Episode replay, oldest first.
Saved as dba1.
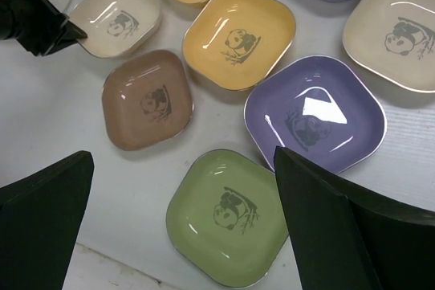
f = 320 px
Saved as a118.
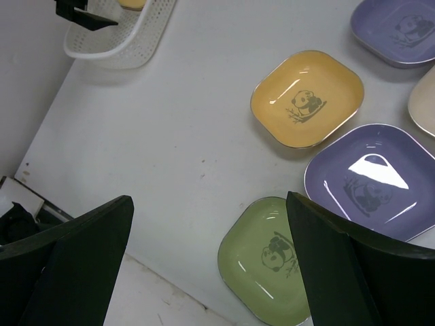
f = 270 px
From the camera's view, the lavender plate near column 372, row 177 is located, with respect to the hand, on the right.
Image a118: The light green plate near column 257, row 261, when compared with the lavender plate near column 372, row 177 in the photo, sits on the left.
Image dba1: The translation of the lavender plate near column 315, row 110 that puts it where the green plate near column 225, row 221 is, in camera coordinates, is 11 cm to the left, 14 cm down and 0 cm forward.
